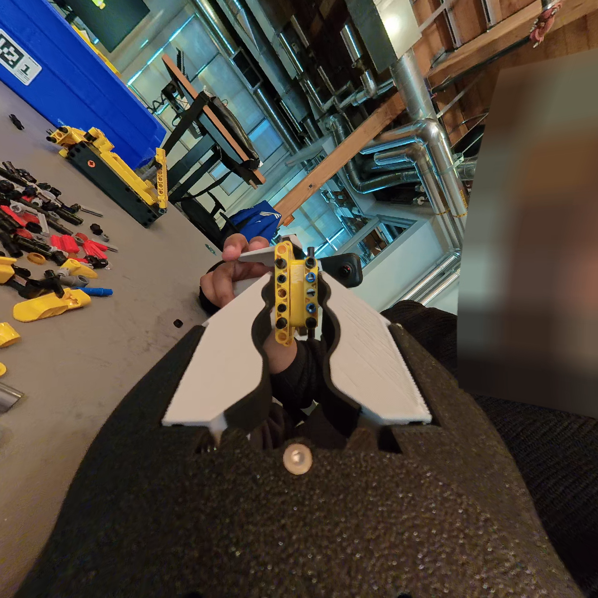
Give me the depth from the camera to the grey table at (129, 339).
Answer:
16.9 centimeters
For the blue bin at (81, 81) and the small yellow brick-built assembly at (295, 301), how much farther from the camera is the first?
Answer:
17.7 centimeters
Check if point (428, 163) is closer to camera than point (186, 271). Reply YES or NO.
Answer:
NO
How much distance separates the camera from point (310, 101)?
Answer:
408.5 centimeters
